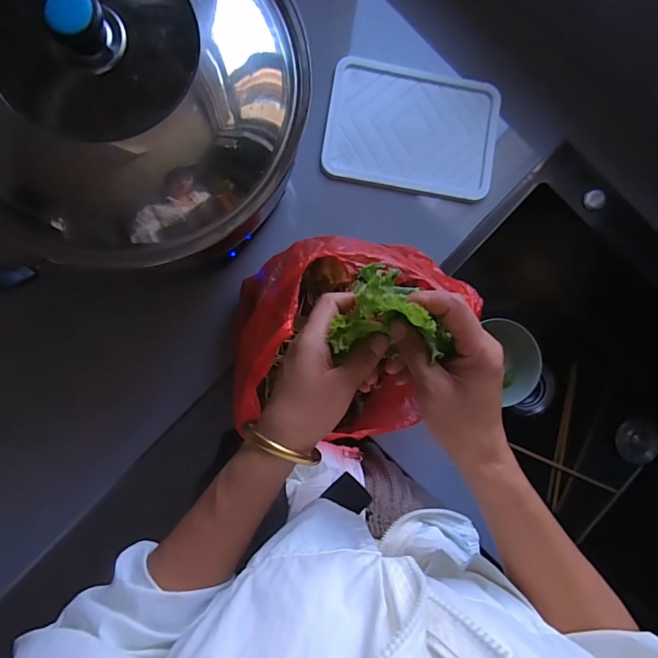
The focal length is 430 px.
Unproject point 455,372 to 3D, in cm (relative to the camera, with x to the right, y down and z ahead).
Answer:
(8.0, 2.8, 27.1)

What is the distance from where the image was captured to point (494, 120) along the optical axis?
0.617 meters

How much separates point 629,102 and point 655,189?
140mm

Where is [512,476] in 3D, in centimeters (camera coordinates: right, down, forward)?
(12.1, 9.7, 28.1)

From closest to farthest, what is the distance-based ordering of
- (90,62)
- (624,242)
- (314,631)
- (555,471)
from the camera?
(314,631), (90,62), (624,242), (555,471)

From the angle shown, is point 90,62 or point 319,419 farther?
point 90,62

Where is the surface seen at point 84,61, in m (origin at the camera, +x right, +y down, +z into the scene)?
(-0.184, -0.202, 0.321)

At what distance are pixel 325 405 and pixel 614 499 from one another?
747 mm

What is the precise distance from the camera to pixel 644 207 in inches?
27.78

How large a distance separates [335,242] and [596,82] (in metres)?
0.564

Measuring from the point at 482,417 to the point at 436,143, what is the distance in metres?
0.487

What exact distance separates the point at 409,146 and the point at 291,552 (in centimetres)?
56.2

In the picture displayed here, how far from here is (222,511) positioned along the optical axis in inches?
11.08

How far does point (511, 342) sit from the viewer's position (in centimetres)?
76.7

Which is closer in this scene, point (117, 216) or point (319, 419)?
point (319, 419)

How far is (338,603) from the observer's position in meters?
0.213

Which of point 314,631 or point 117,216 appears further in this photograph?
point 117,216

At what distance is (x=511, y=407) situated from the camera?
79.9 cm

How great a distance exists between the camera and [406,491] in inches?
17.17

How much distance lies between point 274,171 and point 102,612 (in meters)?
0.349

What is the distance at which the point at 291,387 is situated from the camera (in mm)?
280

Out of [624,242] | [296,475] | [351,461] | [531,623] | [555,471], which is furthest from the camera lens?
[555,471]

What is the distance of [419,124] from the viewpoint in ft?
2.044
